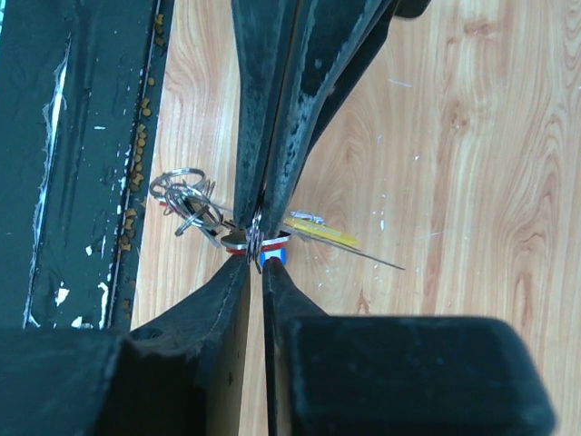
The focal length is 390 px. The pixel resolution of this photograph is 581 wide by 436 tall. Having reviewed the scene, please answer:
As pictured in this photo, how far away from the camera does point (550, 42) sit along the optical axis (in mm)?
388

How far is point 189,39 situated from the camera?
1.102 ft

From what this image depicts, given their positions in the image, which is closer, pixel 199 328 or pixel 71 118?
pixel 199 328

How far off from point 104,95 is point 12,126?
0.260 feet

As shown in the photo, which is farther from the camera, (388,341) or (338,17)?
(338,17)

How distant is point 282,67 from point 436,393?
70 mm

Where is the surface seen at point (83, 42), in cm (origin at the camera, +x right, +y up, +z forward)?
(-17.6, 14.9, 31.9)

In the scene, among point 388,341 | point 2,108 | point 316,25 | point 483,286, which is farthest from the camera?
point 483,286

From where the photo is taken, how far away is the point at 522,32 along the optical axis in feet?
1.258

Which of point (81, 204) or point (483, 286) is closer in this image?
point (81, 204)

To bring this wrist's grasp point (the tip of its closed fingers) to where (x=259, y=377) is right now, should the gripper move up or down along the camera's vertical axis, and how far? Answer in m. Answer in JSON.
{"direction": "down", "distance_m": 0.125}

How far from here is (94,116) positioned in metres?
0.323

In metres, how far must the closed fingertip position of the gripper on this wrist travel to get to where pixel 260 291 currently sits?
0.203

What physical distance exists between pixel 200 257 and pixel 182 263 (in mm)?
17

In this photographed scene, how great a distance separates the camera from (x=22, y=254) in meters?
0.311

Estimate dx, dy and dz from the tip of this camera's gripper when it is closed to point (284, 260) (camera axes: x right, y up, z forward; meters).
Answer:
(0.008, -0.018, 0.173)

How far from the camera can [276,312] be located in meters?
0.088

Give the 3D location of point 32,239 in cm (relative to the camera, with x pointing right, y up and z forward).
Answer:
(-21.6, -1.8, 31.3)

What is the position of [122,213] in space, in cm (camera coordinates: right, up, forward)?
(-14.6, 0.4, 32.9)

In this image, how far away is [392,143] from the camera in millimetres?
363

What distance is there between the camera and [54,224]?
1.039 feet

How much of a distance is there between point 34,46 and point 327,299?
33.1cm

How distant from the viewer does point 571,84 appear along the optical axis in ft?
1.284

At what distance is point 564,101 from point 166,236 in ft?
1.316

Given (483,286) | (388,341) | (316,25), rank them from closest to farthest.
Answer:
(388,341) < (316,25) < (483,286)

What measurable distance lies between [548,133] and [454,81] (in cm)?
10.8

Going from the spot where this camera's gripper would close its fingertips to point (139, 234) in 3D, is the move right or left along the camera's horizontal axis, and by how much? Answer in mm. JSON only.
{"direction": "left", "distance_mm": 118}
